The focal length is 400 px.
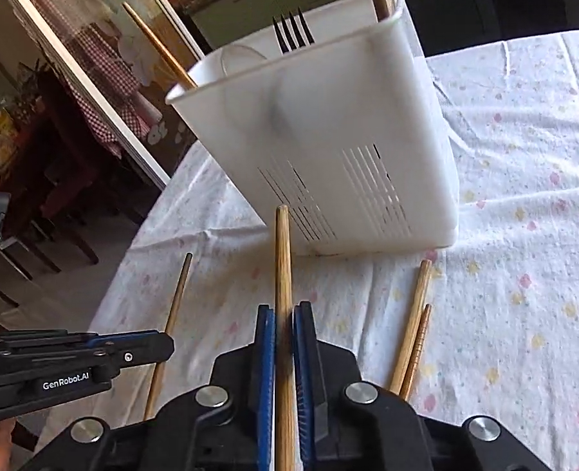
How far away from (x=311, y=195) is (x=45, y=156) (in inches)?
86.81

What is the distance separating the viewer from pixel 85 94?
1.005 meters

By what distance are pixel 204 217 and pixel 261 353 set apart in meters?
0.340

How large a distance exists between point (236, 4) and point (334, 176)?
1725 mm

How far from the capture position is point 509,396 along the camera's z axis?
17.1 centimetres

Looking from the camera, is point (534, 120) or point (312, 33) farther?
point (534, 120)

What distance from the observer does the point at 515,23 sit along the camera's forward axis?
1.128m

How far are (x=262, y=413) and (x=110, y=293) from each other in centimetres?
39.3

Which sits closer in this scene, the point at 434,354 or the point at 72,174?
the point at 434,354

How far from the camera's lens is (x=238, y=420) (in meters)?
0.077

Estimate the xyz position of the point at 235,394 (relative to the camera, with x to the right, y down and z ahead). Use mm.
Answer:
(-12, 36, 84)

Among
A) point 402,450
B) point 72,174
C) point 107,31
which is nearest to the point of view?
point 402,450

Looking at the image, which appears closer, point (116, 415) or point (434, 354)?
point (434, 354)

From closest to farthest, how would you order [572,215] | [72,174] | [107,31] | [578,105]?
1. [572,215]
2. [578,105]
3. [107,31]
4. [72,174]

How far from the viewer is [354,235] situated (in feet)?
0.875

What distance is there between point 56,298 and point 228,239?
218.1 centimetres

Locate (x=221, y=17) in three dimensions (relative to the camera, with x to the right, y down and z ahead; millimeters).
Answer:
(-312, -1017, 1639)

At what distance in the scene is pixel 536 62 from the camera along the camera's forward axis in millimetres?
327

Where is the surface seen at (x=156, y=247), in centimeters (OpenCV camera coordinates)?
(-14.9, 1.4, 42.6)

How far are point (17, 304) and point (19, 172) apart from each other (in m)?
1.141

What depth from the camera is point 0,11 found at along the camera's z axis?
199.5 centimetres

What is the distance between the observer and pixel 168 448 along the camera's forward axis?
2.47 inches

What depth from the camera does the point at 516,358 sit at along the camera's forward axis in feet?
0.598
